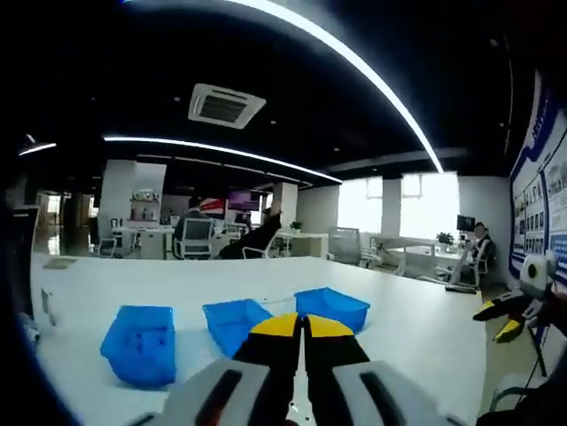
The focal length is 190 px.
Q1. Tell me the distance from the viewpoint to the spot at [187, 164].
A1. ~416 cm

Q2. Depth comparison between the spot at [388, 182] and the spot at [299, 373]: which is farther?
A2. the spot at [388, 182]

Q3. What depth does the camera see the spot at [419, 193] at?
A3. ~389 cm

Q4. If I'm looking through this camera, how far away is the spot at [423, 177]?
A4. ~380 cm

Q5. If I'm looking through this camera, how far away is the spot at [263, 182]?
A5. ~500 cm

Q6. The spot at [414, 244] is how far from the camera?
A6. ~381 cm

